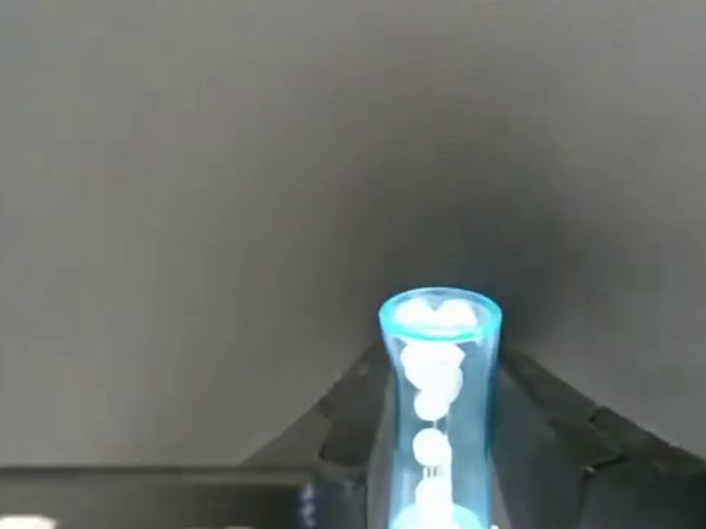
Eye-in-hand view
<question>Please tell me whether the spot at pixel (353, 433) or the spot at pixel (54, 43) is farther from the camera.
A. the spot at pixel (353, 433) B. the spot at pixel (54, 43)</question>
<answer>B</answer>
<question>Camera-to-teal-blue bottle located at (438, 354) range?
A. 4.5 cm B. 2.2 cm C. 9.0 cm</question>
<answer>C</answer>
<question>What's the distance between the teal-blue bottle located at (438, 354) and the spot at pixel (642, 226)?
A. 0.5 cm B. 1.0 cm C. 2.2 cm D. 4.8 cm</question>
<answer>D</answer>
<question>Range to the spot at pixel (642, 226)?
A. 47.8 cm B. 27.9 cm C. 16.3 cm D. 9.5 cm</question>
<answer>D</answer>
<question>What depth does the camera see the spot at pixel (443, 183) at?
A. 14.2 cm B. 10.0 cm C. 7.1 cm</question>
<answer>B</answer>
